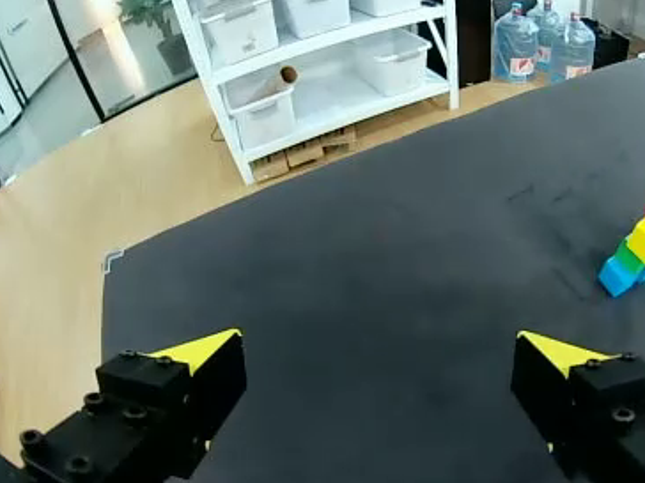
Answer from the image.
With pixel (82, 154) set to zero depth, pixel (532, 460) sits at -2.16 m.
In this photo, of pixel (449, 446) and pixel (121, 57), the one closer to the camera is pixel (449, 446).
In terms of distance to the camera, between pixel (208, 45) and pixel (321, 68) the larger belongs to pixel (321, 68).
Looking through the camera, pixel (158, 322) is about 0.39 m away.
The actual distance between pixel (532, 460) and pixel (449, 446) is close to 0.07 m.
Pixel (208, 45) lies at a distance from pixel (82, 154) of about 1.77 m.
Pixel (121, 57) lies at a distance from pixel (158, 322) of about 2.98 m.
